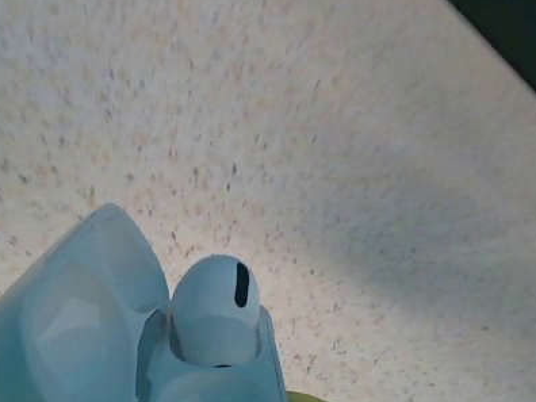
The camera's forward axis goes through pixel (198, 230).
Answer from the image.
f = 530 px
- Provide the 3D position vector of the lid in the camera's frame, axes x right, y down, z forward, in millimeters.
= (-16, 16, 56)
- Give three numbers, x, y, z, in millimeters: the position of the glossy white earbud relative to the camera, with axes x right, y down, z forward.
= (3, 11, 81)
